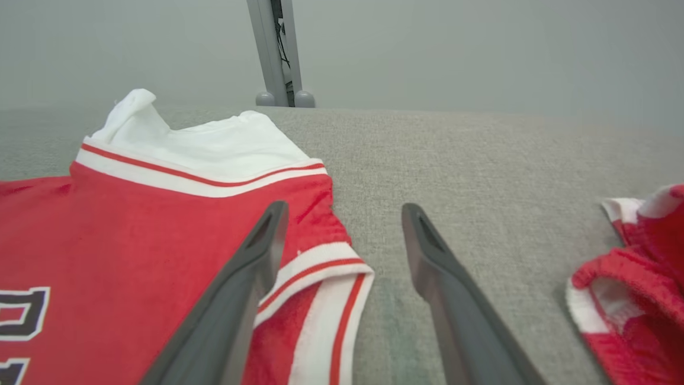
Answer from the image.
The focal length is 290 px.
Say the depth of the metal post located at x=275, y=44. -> It's about 513 millimetres away.
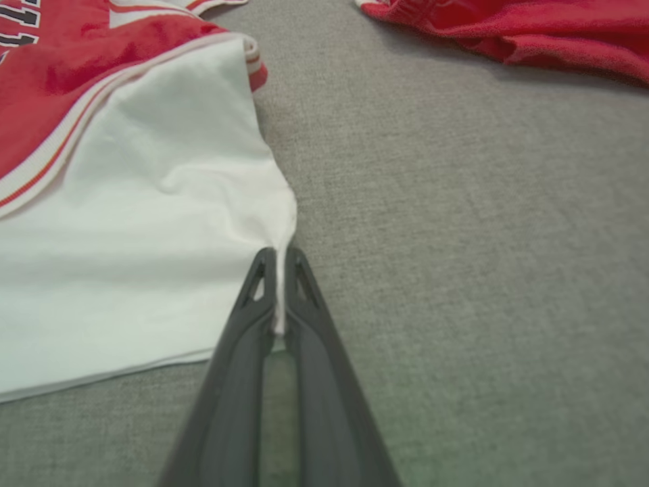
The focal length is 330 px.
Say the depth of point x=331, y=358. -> It's about 67 millimetres away.
